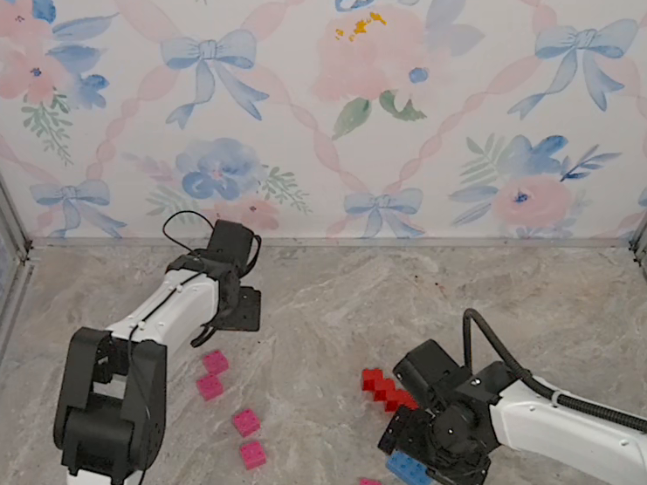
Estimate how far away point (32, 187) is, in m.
1.178
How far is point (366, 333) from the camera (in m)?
1.103
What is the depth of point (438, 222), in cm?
124.0
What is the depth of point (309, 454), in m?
0.963
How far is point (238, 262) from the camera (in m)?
0.803
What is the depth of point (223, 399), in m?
1.019
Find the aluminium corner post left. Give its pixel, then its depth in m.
(8, 212), 1.183 m
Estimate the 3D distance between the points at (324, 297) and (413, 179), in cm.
26.4
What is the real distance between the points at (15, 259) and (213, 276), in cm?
65.6
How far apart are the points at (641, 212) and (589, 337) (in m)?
0.298
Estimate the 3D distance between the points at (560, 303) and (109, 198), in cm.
82.9
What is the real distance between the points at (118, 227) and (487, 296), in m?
0.698
